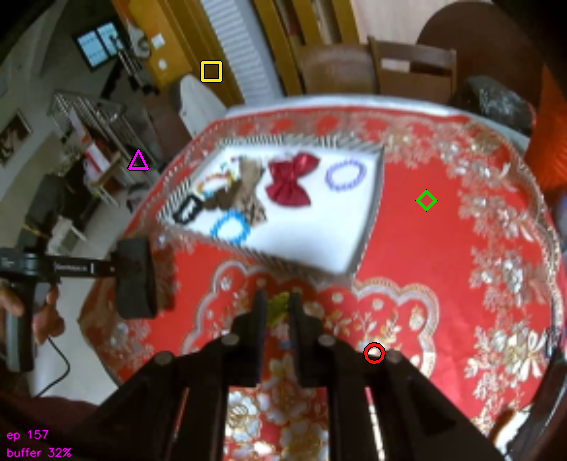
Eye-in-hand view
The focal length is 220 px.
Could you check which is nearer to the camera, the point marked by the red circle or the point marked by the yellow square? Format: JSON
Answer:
{"estimate": "point marked by the red circle"}
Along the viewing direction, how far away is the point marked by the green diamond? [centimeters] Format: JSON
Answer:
{"estimate_cm": 25.2}
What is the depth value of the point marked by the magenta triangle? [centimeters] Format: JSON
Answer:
{"estimate_cm": 204.9}
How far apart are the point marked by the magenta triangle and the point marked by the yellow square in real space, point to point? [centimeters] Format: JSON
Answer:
{"estimate_cm": 168.7}
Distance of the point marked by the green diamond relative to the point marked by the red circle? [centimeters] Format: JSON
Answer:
{"estimate_cm": 22.1}
